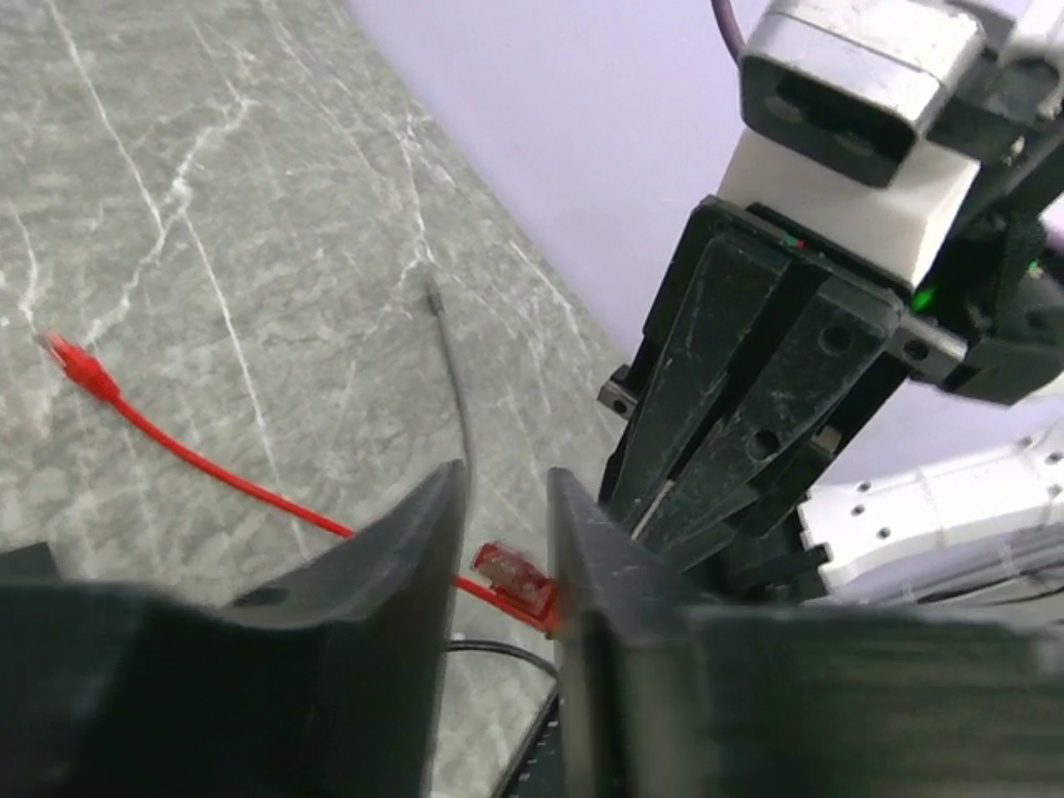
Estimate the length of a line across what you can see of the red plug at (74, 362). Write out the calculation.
Physical span ≈ 4.7 cm
Opposite edges: (42, 339), (118, 395)
Span in the image = √((118 - 42)² + (395 - 339)²) = 94 px
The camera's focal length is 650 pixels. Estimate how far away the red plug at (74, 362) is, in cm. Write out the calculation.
Distance = focal length × physical span / span in the image = 650 × 4.7 / 94 = 32.5 cm
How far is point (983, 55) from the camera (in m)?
0.13
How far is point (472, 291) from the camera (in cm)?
62.2
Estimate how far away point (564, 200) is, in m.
0.77
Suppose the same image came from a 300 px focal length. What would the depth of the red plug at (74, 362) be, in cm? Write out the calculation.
Distance = focal length × physical span / span in the image = 300 × 4.7 / 94 = 15.0 cm
